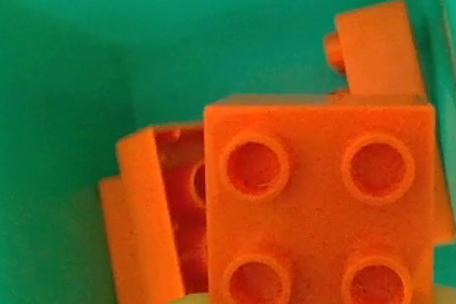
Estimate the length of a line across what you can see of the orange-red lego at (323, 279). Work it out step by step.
True size: about 2.9 cm
Endpoints: (209, 281), (432, 278)
Size in the image = sqrt((432 - 209)^2 + (281 - 278)^2) = 223 px
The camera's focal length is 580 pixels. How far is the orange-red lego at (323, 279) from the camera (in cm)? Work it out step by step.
Distance from the camera = focal length * true size / size in the image = 580 * 2.9 / 223 = 7.5 cm
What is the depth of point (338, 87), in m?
0.182
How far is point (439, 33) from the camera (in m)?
0.130
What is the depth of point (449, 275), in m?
0.173
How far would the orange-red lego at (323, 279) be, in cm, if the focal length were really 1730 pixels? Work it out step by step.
Distance from the camera = focal length * true size / size in the image = 1730 * 2.9 / 223 = 22.5 cm
